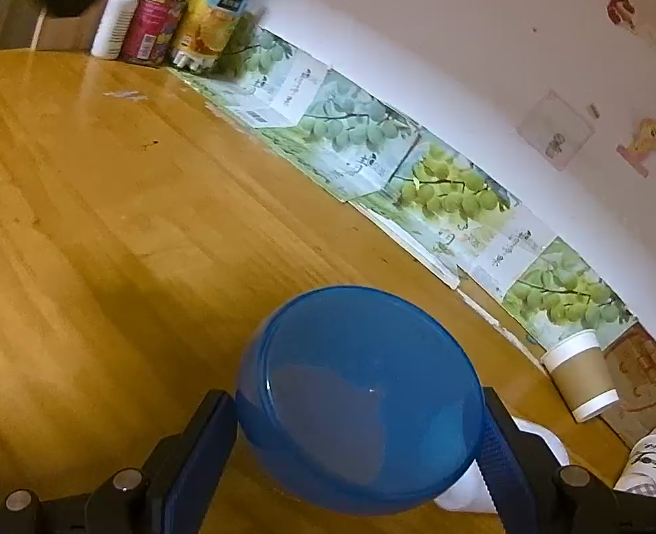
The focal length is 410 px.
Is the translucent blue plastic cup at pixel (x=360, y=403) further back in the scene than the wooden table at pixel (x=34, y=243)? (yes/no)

no

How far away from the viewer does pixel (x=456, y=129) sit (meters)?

Its depth is about 0.468 m.

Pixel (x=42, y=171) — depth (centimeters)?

Depth: 25.0 cm.

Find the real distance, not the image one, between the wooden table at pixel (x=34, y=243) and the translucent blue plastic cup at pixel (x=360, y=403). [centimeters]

About 22.5 cm, straight-line.

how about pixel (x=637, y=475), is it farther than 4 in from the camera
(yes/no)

yes

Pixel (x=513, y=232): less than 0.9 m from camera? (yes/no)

yes

